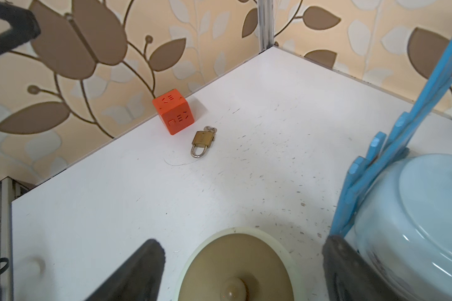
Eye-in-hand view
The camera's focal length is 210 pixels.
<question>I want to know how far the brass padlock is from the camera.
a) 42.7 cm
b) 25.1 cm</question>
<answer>a)</answer>
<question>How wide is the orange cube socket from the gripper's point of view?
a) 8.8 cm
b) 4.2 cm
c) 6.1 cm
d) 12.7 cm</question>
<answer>c)</answer>
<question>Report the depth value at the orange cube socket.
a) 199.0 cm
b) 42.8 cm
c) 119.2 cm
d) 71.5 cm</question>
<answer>b)</answer>
